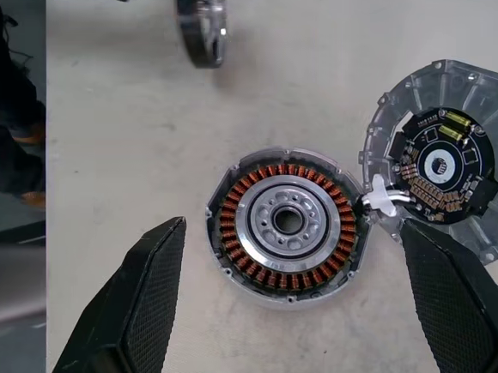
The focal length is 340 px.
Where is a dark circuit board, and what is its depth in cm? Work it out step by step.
Location: (442, 151)
Endpoints: (427, 110), (460, 219)
Size in the image = sqrt((460 - 427)^2 + (219 - 110)^2) = 114 px
Physical size: about 5.2 cm
Depth = focal length * physical size / size in the image = 340 * 5.2 / 114 = 15.5 cm
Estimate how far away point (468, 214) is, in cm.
14.0
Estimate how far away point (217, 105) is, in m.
0.258
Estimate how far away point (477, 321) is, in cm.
6.7
